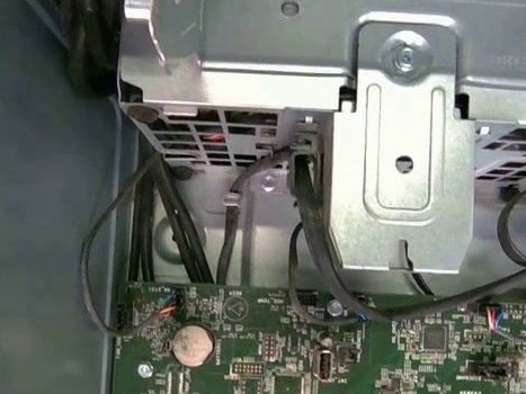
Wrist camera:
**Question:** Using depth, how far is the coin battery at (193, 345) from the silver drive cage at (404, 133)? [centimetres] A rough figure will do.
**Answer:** 14

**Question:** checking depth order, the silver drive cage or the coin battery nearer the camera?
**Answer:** silver drive cage

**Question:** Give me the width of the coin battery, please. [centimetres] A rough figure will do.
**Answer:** 2

